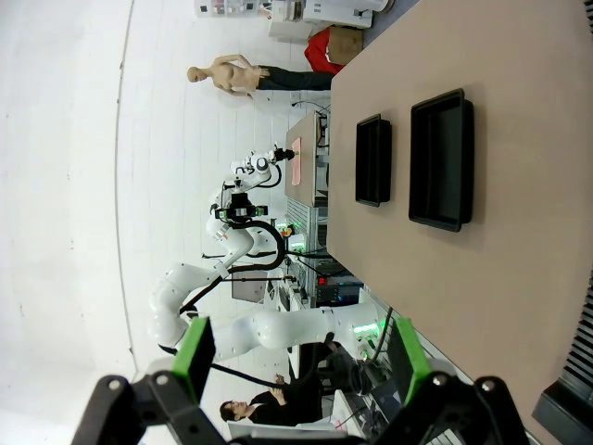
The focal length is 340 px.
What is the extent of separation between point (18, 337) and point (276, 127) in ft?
12.904

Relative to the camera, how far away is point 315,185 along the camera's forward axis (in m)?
1.989

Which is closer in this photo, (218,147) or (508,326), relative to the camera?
(508,326)

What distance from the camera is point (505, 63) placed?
12.28 inches

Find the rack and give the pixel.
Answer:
[574, 390]

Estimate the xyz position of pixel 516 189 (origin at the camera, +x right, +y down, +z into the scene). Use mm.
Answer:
(254, -48, 324)

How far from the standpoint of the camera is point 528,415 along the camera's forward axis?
26.9 cm

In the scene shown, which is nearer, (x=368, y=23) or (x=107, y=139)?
(x=368, y=23)

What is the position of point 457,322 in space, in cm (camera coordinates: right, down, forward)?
(23.4, 13.3, 43.5)

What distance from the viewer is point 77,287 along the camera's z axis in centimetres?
296.4

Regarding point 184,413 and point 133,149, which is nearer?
point 184,413

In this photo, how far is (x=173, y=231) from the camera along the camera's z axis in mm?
3257

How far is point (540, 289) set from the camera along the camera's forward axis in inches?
11.23

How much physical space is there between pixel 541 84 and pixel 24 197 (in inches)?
157.00

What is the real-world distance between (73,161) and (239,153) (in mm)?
1789

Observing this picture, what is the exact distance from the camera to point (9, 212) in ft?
8.624

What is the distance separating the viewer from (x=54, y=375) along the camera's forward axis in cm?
291.6

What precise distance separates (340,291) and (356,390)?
107.0 centimetres
